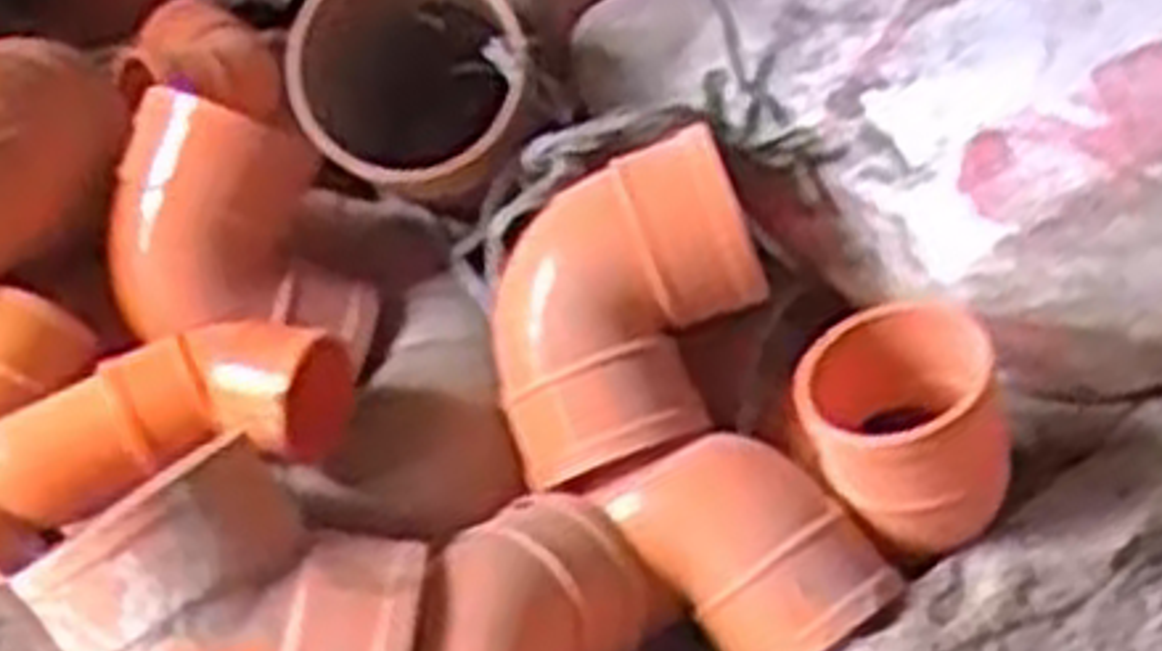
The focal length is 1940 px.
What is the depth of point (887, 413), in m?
0.870
